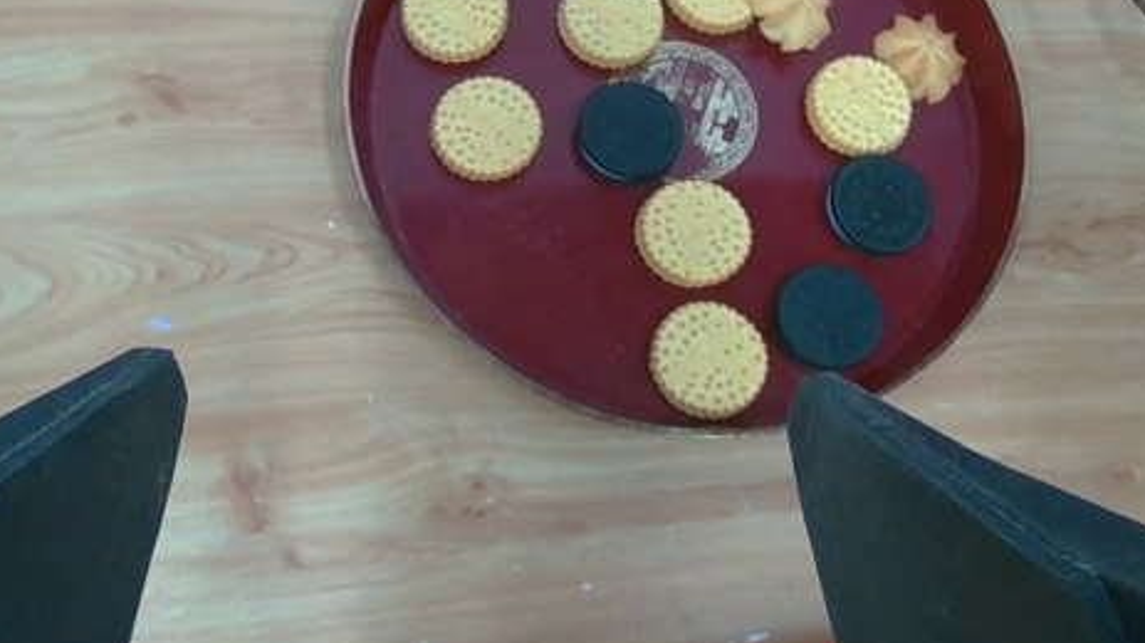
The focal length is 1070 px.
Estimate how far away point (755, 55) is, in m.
0.495
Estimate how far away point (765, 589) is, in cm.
42.6
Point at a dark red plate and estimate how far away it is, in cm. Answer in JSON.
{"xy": [523, 258], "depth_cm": 45.8}
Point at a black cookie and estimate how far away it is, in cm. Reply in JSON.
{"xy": [827, 312], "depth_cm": 44.7}
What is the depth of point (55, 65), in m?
0.474
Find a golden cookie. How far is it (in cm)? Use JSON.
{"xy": [703, 344], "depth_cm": 44.1}
